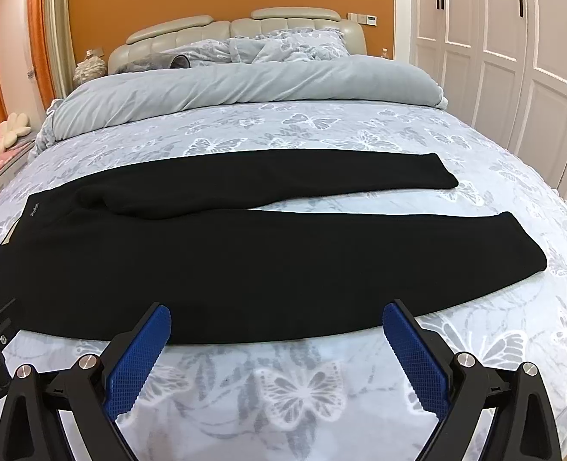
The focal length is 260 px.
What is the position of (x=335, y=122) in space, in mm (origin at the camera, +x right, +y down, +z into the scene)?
(134, -276, 634)

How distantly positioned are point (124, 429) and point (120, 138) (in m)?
0.815

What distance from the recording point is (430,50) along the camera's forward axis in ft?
4.940

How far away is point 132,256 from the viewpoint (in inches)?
10.95

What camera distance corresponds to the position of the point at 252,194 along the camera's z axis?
37.0cm

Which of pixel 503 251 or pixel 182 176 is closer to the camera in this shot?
pixel 503 251

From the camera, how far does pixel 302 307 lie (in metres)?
0.232

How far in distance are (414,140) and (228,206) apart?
18.39 inches

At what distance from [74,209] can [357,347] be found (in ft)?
1.423

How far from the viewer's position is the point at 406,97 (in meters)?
0.815

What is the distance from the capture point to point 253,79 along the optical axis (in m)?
0.804

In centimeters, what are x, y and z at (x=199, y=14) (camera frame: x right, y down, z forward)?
(-60.2, -158.0, 139.0)

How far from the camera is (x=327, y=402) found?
0.550 feet

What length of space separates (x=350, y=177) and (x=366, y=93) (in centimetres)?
60.3

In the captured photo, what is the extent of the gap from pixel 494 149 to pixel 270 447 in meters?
0.827

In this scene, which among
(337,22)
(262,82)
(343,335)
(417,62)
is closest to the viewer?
(343,335)

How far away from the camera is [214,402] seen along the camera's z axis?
168mm

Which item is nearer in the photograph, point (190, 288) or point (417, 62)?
point (190, 288)

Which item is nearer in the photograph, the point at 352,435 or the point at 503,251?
the point at 352,435

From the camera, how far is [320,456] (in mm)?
134

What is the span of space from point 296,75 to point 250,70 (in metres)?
0.166

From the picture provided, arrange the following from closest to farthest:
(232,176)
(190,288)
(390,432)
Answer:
1. (390,432)
2. (190,288)
3. (232,176)

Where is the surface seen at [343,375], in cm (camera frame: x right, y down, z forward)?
(4.8, 11.5, 18.5)
